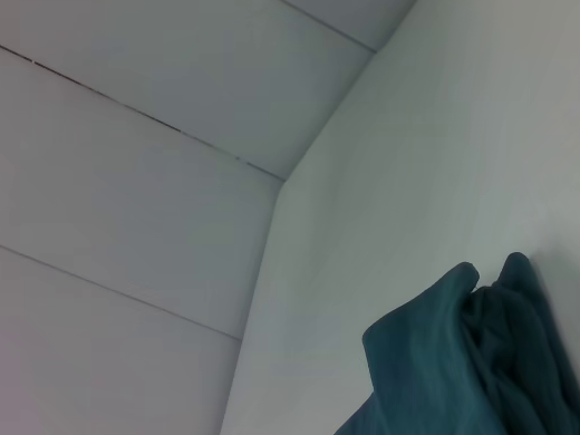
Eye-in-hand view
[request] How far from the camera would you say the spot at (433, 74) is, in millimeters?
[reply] around 822 mm
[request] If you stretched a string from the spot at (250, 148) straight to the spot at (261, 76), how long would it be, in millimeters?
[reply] around 175 mm
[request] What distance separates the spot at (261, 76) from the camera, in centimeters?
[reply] around 121.1 cm
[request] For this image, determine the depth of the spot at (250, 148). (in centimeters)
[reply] around 133.9 cm
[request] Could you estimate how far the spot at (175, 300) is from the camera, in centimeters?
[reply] around 115.3 cm
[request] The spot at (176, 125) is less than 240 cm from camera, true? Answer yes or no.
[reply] yes
